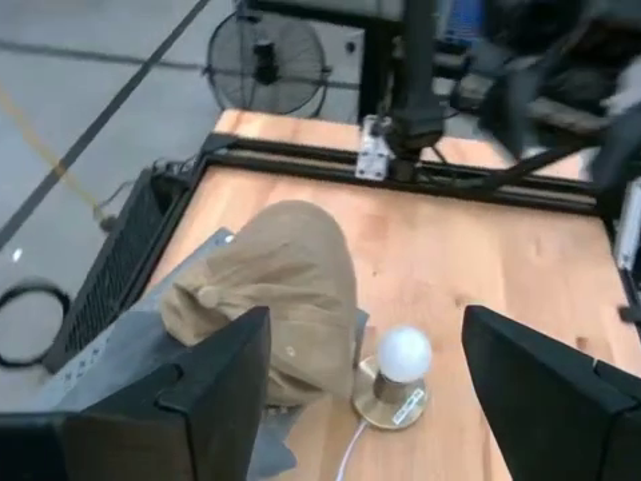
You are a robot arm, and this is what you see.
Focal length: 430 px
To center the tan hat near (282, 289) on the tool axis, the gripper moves 47 mm to the left and 103 mm down.
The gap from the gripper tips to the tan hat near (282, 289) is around 258 mm.
